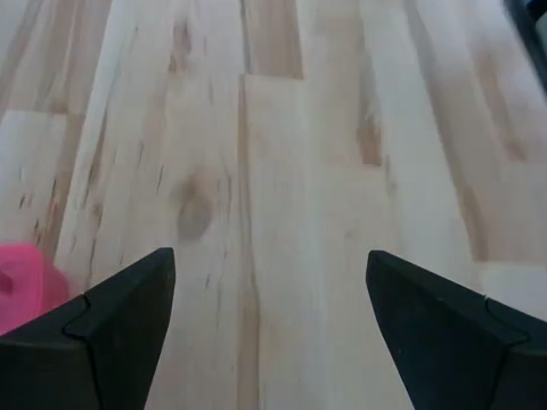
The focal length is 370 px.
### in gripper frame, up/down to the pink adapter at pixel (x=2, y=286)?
Down 16 mm.

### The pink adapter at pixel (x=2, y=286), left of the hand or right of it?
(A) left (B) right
(A) left

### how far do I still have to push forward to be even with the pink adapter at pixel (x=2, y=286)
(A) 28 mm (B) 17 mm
(B) 17 mm

